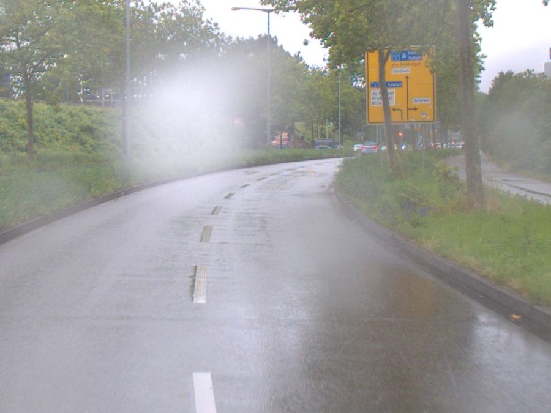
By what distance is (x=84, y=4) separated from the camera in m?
47.2

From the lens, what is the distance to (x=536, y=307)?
30.3ft

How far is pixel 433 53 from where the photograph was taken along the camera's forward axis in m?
41.5

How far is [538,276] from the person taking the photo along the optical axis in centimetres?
972

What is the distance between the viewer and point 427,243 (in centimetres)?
1426

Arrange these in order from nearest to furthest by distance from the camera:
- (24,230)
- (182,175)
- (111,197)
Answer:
1. (24,230)
2. (111,197)
3. (182,175)

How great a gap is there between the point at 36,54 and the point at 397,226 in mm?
33133

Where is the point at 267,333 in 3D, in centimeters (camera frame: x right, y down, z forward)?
(-6, 98, 806)

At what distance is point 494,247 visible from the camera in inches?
481

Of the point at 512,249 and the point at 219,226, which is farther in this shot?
the point at 219,226

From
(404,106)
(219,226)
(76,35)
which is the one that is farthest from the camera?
(76,35)

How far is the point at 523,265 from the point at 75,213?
11.9 meters

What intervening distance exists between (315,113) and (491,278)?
3188 centimetres

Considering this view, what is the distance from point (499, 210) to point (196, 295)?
865cm

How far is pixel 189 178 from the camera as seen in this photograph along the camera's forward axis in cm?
3758

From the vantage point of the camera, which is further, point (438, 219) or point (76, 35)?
point (76, 35)

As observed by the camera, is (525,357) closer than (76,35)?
Yes

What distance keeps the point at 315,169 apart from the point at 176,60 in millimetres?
26653

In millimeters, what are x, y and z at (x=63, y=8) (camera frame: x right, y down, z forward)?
(-9924, -8831, 45423)

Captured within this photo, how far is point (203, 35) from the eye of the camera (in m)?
78.9

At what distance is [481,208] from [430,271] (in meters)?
5.75

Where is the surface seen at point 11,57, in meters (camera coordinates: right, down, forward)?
(-13.57, -7.31, 49.86)

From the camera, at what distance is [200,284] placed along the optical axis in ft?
34.9
